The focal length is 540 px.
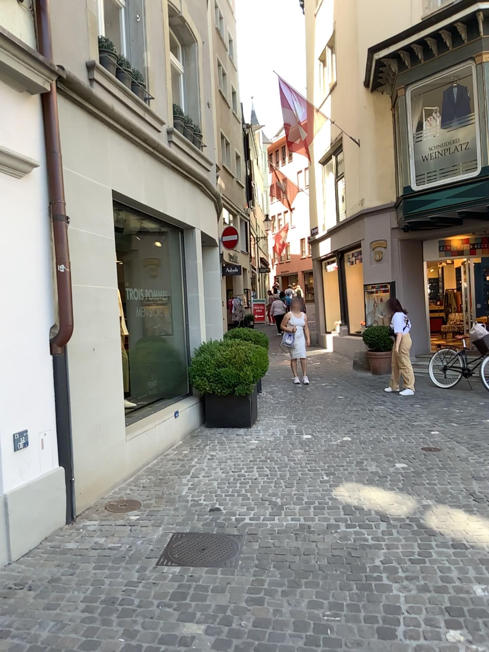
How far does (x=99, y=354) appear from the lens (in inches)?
184

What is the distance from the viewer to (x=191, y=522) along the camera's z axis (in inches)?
158

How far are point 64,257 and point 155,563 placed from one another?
2.20m

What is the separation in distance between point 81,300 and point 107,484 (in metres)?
1.60

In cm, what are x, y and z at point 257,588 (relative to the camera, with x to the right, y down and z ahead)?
(7, 149, 306)

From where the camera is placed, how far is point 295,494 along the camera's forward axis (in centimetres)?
450

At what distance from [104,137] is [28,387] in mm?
2433

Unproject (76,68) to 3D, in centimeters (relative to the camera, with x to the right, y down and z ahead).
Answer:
(-138, -209, 444)

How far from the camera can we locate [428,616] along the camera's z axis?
2744mm

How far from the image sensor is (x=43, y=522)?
3773 millimetres

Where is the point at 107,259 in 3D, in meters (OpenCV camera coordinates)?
(-1.23, -0.57, 4.81)

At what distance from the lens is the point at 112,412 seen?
4.78 m

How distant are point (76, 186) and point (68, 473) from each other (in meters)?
2.29

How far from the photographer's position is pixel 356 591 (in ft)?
9.85

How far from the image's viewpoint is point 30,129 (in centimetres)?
377

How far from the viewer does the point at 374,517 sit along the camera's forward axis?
400cm

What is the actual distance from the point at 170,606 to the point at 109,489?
1.98 meters

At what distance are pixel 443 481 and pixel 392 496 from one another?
0.57 m
